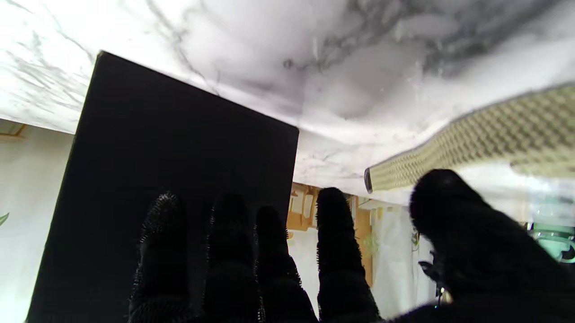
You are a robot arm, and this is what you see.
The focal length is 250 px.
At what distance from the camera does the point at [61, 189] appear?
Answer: 0.120 meters.
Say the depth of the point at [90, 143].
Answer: 0.127 meters.
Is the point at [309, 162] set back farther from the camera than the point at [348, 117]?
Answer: Yep.
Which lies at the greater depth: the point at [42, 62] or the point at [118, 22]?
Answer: The point at [42, 62].
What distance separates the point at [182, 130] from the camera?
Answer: 0.154 meters.
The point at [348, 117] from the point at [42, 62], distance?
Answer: 0.205 meters.
